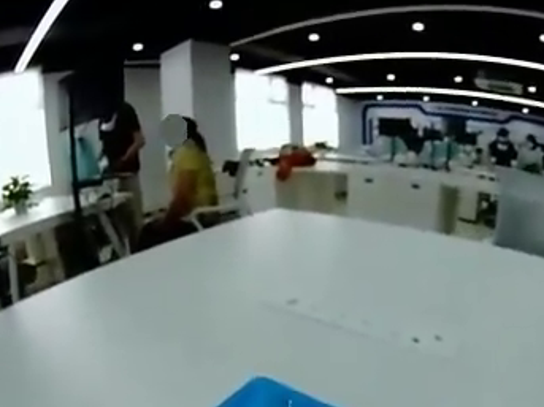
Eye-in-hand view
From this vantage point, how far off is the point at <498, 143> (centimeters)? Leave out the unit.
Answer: 435
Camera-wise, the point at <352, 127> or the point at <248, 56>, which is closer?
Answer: point at <248, 56>
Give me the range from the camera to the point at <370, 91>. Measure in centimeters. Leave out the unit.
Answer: 607
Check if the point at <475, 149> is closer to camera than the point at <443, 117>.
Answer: yes
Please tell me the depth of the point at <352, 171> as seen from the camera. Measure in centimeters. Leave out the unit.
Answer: 275
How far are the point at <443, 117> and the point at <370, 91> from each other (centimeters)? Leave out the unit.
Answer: 149
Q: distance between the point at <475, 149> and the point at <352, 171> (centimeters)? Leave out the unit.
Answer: 312
